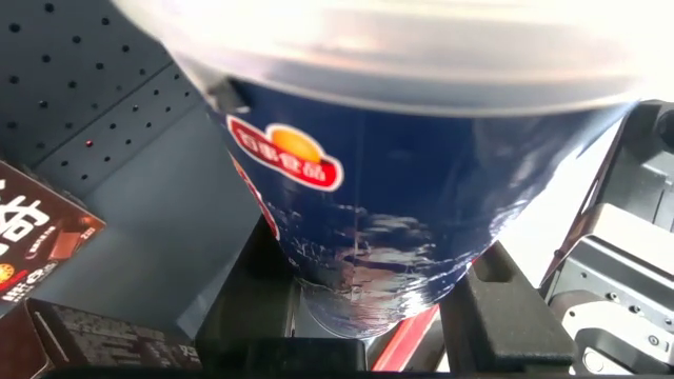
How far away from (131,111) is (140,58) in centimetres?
4.9

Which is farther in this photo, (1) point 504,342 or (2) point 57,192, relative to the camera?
(2) point 57,192

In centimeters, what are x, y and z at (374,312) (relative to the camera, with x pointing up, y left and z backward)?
(-3.1, -1.0, -9.1)

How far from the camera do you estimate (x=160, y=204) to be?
32.0cm

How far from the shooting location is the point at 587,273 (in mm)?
407

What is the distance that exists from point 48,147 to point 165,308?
161mm

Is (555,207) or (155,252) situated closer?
(155,252)

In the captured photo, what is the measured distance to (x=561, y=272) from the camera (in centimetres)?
41.2

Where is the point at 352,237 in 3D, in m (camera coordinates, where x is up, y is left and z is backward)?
(-0.008, -0.003, -0.060)

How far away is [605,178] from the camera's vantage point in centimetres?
44.7

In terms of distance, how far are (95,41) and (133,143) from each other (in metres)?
0.099

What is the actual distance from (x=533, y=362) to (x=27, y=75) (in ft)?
1.090

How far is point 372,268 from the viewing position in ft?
0.226

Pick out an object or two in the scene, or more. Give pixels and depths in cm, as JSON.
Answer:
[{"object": "brown box", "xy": [43, 253], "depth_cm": 27.3}]

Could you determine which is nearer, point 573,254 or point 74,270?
point 74,270

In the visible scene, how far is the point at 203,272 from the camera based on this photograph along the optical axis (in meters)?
0.297

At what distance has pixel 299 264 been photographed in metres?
0.078

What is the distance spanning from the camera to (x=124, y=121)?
31.5 cm
